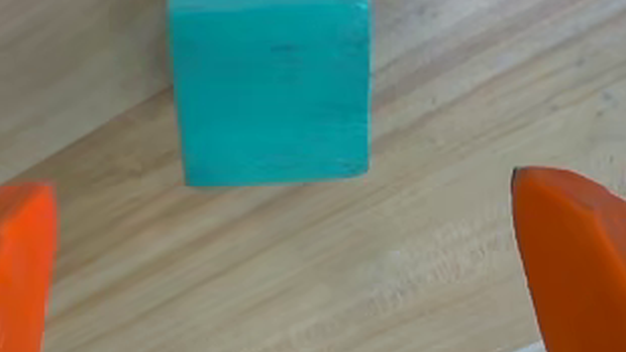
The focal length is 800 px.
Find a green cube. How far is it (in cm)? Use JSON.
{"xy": [267, 65], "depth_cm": 16.0}
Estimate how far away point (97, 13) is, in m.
0.196
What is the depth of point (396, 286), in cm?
24.3
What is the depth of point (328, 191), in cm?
22.5
